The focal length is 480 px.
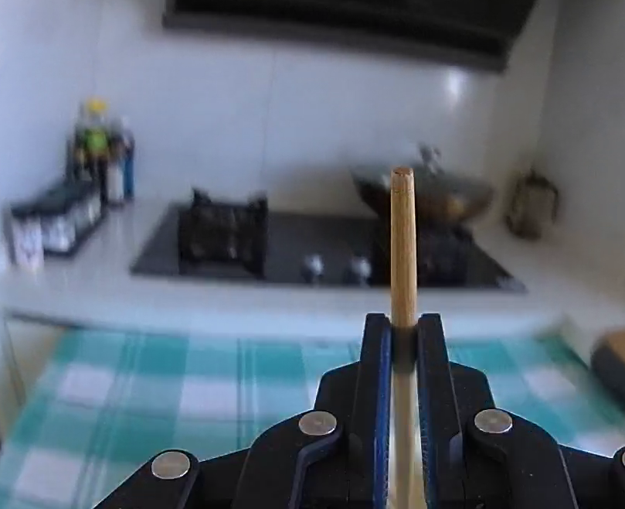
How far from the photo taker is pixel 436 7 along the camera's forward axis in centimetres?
98.0

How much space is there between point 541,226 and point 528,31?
1.871 feet

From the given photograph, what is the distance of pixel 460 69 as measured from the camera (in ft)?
3.895

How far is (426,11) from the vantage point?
99.0cm

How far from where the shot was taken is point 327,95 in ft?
3.907

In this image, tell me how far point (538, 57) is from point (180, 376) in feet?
4.071

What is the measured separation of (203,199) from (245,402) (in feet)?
1.817

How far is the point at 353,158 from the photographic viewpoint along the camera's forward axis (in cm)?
125.6

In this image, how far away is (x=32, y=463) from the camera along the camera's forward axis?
1.455 feet

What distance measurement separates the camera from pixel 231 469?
0.254ft

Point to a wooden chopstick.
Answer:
[402, 236]

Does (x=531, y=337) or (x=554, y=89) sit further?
(x=554, y=89)

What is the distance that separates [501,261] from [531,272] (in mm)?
79

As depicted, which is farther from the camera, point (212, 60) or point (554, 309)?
point (212, 60)

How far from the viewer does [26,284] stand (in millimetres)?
708

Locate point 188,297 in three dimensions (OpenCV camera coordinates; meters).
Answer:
(-0.203, 0.071, 0.757)

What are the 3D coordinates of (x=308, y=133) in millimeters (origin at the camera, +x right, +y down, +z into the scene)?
(-14, -314, 1222)

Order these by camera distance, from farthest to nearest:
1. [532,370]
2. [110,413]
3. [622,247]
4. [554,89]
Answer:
[554,89] → [622,247] → [532,370] → [110,413]
